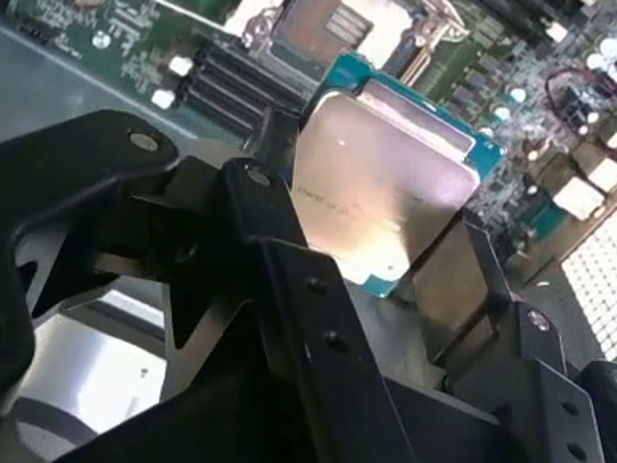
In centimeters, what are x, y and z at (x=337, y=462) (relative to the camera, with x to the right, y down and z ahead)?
(0.3, 2.3, 6.3)

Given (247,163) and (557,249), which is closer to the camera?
(247,163)

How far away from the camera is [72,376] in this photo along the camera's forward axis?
1.271 feet

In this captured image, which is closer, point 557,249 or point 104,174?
point 104,174

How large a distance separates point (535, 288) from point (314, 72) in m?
0.16

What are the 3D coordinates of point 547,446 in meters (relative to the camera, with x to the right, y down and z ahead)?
(0.031, 0.027, 0.079)

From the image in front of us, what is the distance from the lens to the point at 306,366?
0.239ft

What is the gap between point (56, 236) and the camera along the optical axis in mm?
87

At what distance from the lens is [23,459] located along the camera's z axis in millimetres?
63

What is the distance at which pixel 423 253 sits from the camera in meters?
0.15

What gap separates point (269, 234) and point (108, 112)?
0.04 metres

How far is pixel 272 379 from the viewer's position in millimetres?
78

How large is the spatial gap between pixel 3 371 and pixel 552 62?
1.014ft

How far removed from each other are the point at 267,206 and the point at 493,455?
0.166 ft

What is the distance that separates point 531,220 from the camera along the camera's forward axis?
1.184 ft

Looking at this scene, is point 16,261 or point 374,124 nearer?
point 16,261

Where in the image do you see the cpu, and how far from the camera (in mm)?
[372,194], 142 mm

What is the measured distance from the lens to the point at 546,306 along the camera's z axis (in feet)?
1.04
